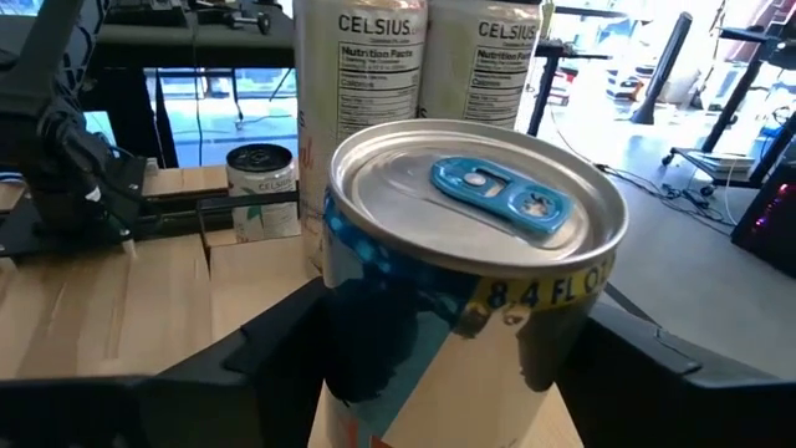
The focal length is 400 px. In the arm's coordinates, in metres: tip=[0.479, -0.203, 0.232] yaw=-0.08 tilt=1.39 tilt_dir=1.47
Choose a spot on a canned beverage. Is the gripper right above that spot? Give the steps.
Canned beverage: pixel (473, 198)
Going straight down, the gripper lands at: (445, 291)
Error right in the image ≈ -0.002 m
Error up in the image ≈ -0.015 m, after correcting for the viewing angle (in raw pixels, the point is above the landing spot)
Image right, in the arm's axes = (cos(yaw), sin(yaw)) = (cos(-0.08), sin(-0.08)) = (0.997, -0.080)
Image up, in the arm's axes = (-sin(yaw), cos(yaw)) = (0.080, 0.997)
Move = error right × image right + error up × image up = -0.002 × (0.997, -0.080) + (-0.015) × (0.080, 0.997) = (-0.003, -0.015) m
Target = tip + move = (0.479, -0.203) + (-0.003, -0.015) = (0.476, -0.218) m
Distance to move = √((-0.003)² + (-0.015)²) = 0.015 m
Lined up (within 0.02 m)? 0.015 < 0.02, so yes
